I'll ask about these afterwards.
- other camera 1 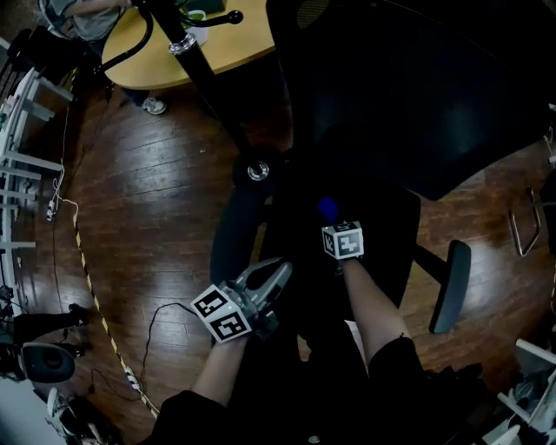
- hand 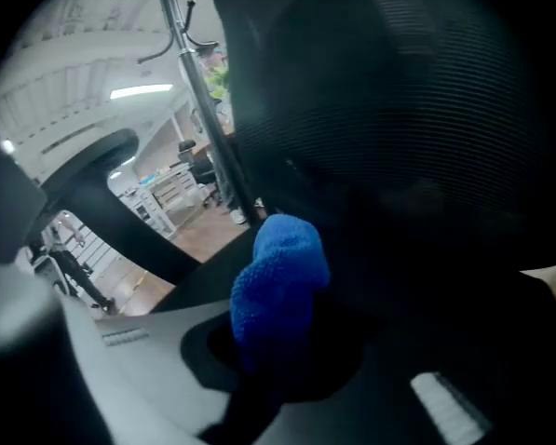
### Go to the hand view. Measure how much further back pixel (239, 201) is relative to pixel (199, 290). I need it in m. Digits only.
0.264

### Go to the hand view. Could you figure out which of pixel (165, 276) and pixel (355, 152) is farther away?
pixel (165, 276)

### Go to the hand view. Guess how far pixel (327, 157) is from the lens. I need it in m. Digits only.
0.116

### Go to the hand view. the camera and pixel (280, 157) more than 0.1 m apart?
yep

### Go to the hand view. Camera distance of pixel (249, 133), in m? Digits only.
0.152

